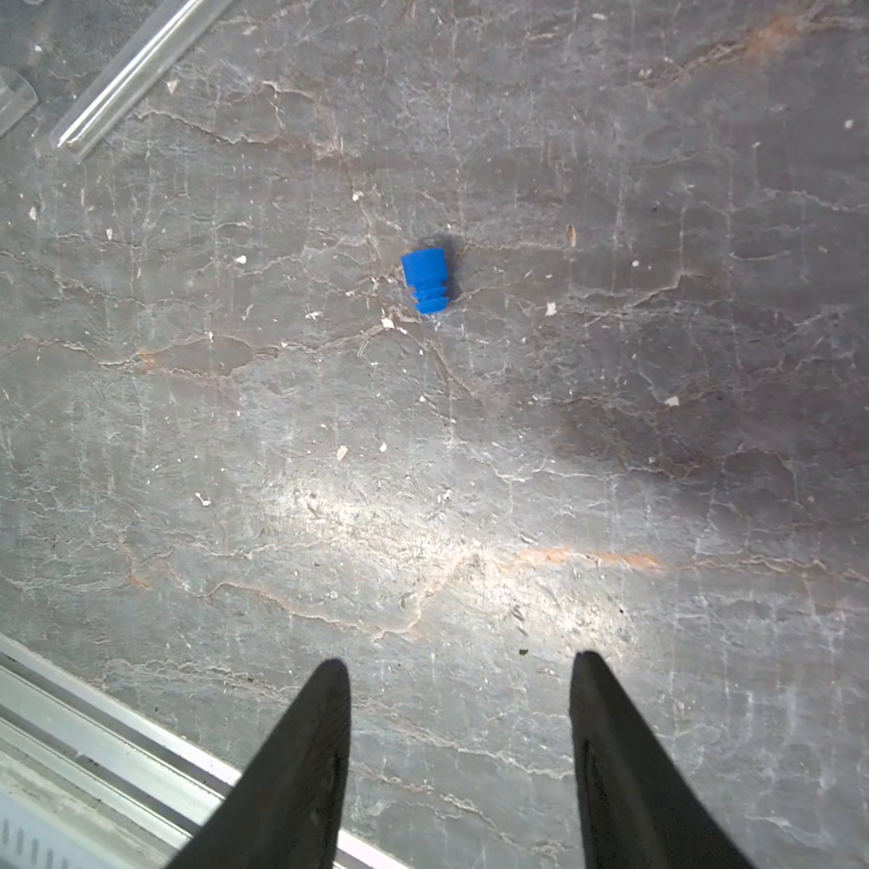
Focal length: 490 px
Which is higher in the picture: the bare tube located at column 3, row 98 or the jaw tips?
In the picture, the bare tube located at column 3, row 98 appears higher than the jaw tips.

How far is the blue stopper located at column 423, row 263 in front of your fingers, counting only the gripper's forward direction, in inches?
Roughly 4.7 in.

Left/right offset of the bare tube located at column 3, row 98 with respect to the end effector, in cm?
It's 21.9 cm to the left.

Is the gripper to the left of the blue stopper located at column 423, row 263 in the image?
nope

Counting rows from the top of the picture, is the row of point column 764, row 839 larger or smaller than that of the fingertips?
The row number is larger for point column 764, row 839.

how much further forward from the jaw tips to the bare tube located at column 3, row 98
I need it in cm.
Around 20.9 cm to go.

